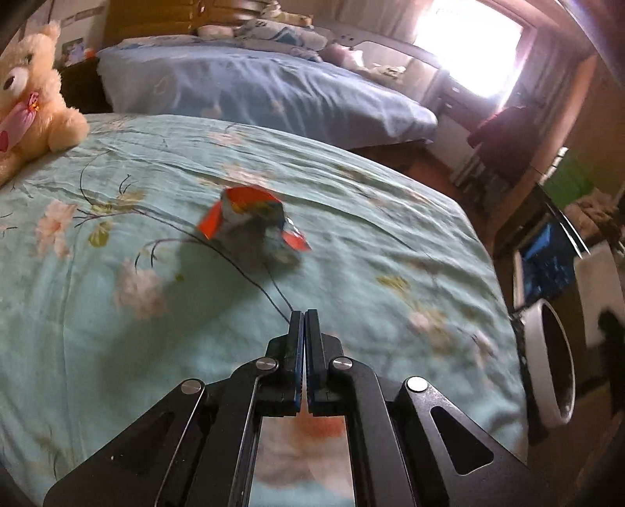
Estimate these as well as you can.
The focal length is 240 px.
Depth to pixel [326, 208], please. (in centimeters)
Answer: 22.8 cm
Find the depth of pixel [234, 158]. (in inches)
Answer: 9.5 in
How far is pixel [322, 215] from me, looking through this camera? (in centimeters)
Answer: 22.0 cm
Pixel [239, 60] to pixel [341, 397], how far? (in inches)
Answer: 22.4 in
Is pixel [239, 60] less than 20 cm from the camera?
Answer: no
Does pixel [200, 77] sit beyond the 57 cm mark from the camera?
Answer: no
